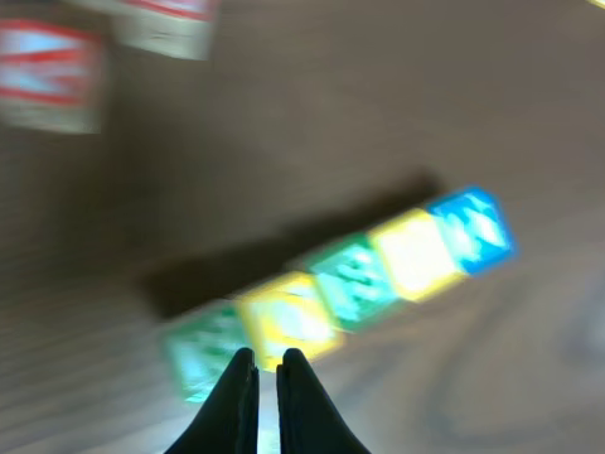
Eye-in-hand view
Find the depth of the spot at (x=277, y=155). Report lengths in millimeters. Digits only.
196
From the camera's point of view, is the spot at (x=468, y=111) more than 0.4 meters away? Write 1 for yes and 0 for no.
0
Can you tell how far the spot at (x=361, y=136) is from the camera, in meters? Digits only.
0.211
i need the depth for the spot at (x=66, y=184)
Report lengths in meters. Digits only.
0.164
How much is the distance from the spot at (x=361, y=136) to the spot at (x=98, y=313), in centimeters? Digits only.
14.8
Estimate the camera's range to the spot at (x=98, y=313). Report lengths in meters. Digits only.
0.161
